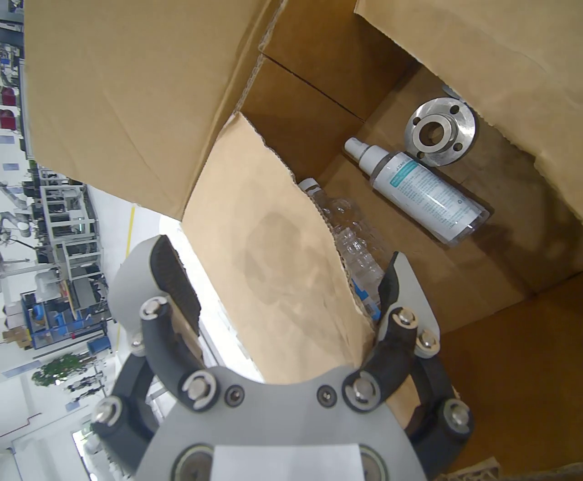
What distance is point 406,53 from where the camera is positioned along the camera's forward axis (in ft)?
0.589

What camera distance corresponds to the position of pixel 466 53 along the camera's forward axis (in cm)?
8.9

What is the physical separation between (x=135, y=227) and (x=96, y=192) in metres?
1.807

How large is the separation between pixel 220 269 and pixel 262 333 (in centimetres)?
6.0

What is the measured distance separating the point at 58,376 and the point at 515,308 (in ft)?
22.254

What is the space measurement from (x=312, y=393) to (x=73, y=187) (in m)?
5.534

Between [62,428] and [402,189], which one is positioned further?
[62,428]

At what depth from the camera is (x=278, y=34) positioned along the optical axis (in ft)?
0.389

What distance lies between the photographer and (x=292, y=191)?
4.53 inches

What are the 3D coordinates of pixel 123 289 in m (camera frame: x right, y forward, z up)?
(-0.065, 0.086, -0.019)

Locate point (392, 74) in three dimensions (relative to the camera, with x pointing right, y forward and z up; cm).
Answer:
(10.1, 19.3, 15.5)

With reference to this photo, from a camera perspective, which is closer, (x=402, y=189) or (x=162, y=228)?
(x=402, y=189)

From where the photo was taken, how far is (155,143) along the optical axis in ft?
0.509

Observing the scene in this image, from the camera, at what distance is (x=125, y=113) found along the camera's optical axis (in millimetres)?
141

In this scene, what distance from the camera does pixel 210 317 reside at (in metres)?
0.534

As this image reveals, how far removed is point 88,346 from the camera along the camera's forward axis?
177.03 inches

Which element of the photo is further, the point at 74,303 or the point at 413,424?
the point at 74,303

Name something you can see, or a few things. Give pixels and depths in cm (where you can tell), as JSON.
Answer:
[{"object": "round metal flange", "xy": [439, 130], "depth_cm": 18.7}, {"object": "clear plastic bottle", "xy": [350, 237]}, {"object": "spray bottle", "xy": [423, 196], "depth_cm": 17.8}]
